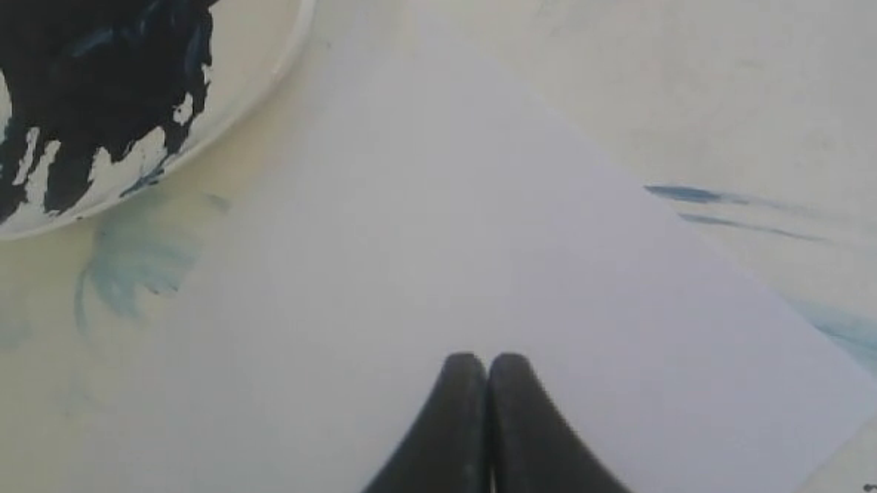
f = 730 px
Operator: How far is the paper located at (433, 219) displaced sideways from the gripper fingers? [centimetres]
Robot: It's 1.3 centimetres to the left.
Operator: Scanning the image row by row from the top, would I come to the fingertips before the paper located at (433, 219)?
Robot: No.
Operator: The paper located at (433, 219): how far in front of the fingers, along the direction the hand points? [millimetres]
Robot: Approx. 120 millimetres.
